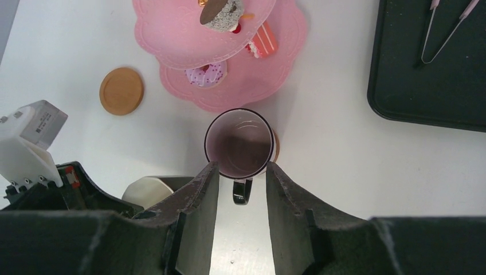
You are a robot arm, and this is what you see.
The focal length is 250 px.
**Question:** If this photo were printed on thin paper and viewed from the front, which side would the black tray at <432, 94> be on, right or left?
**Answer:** right

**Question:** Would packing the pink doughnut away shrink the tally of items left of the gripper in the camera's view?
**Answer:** yes

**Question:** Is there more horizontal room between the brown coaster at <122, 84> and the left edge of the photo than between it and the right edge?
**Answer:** no

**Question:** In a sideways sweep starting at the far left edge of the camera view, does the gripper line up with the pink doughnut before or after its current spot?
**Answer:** before

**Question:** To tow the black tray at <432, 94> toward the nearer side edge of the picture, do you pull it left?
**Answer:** no

